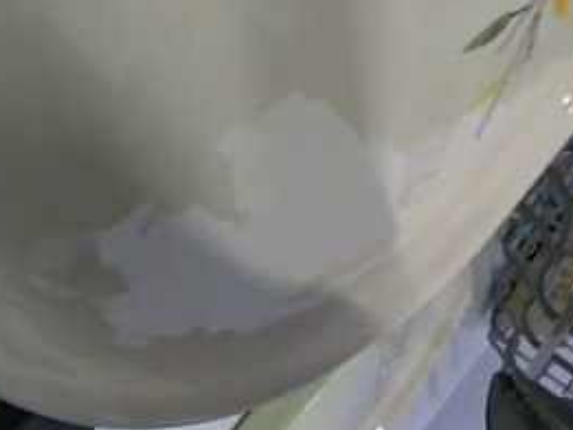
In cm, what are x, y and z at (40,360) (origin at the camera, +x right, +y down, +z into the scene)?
(-2.9, 1.8, 10.3)

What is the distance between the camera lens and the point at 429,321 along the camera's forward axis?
39.3 cm

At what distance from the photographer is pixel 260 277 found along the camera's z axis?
5.61 inches

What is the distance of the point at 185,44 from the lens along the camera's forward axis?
0.113m

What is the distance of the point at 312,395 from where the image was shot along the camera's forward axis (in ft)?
0.988

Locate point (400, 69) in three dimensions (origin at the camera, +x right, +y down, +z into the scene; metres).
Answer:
(0.020, -0.025, 0.152)

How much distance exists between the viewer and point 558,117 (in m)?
0.197

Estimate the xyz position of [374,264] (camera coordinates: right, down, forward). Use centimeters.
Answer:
(1.8, 1.0, 17.0)

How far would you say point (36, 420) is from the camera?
0.392 feet

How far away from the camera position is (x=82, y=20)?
98 mm

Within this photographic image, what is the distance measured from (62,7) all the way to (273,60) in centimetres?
4.0

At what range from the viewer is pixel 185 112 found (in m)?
0.118

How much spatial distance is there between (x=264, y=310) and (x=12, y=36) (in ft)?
0.226

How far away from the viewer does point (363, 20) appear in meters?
0.141

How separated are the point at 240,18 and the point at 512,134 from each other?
0.090 meters
